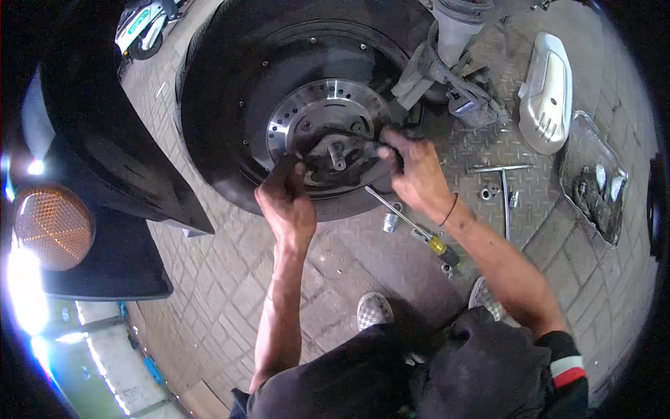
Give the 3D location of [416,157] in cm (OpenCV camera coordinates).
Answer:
(9.9, -6.1, 24.8)

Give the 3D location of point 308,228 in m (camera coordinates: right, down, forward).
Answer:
(-0.036, 0.027, 0.270)

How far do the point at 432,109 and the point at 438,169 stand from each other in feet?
0.44

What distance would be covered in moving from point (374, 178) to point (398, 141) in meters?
0.17

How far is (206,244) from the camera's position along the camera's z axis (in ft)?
2.63

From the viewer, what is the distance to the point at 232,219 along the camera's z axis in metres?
0.72

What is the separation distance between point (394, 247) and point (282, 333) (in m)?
0.34

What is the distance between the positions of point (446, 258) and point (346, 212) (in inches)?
10.13

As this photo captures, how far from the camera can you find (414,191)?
10.16 inches

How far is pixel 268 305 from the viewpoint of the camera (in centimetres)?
28.4

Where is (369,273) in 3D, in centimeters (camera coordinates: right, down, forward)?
(8.5, 17.3, 54.3)

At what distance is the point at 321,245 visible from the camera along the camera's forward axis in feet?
1.94

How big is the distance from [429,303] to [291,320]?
36.8 centimetres

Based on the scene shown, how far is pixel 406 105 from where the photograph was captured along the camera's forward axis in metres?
0.25

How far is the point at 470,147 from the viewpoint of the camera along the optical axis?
1.425 ft

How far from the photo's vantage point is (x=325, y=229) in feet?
1.91

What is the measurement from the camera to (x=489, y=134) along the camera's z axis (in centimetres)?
40.9

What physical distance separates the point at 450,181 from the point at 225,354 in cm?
127.6
